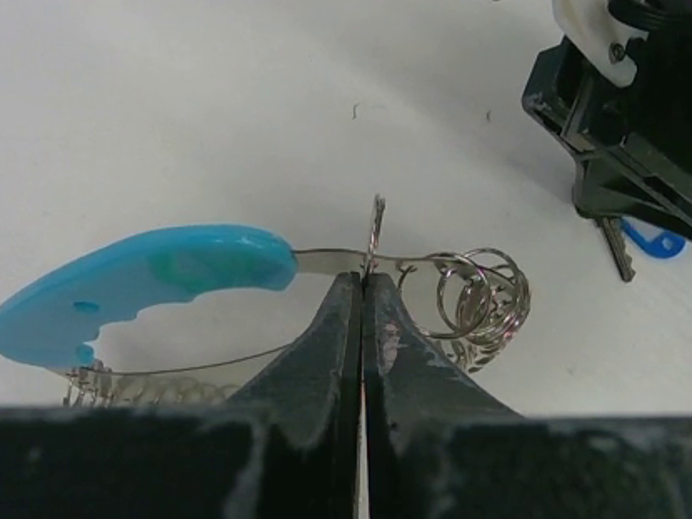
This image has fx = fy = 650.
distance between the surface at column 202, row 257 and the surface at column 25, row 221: 197 mm.
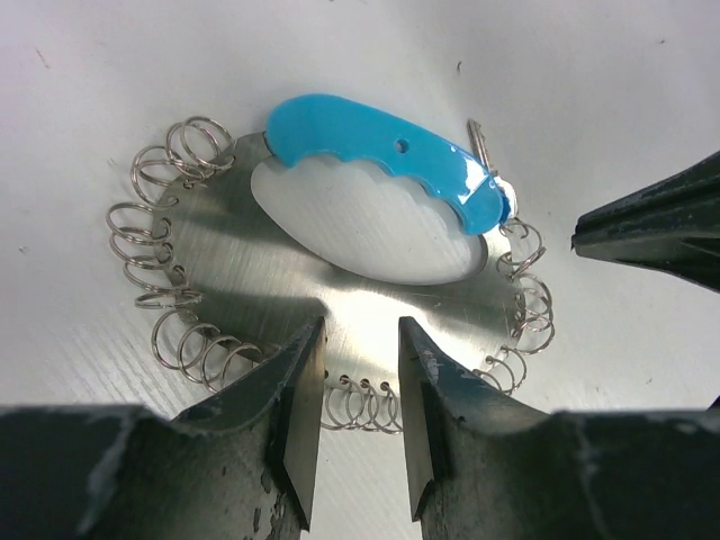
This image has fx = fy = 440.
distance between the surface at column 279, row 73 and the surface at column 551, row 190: 149 mm.
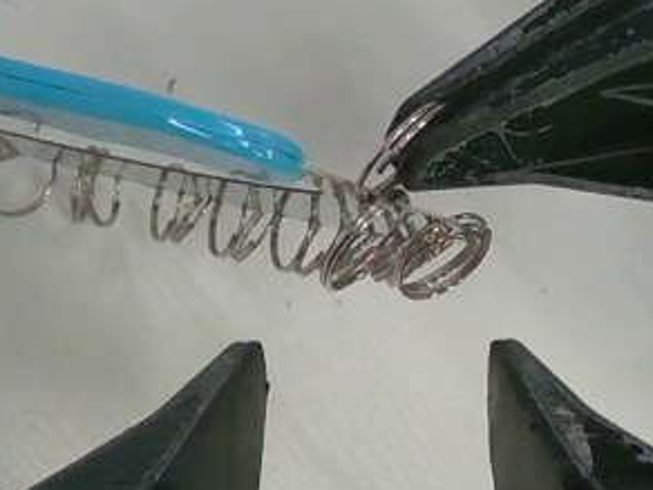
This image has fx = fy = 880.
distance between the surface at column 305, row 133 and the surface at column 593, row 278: 155 mm.
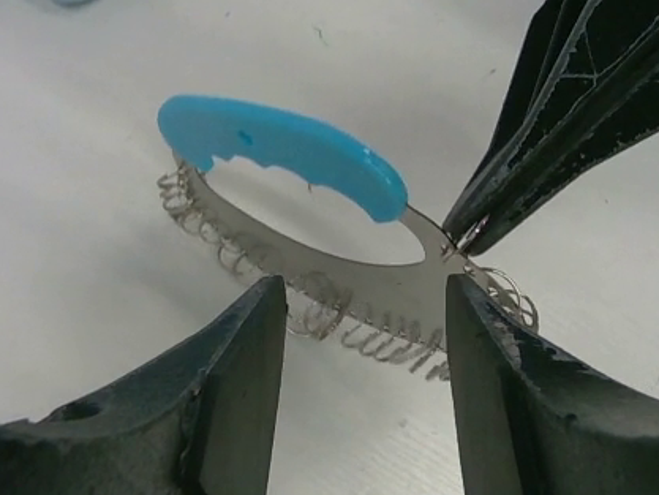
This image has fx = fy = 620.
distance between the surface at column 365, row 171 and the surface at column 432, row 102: 214 mm.
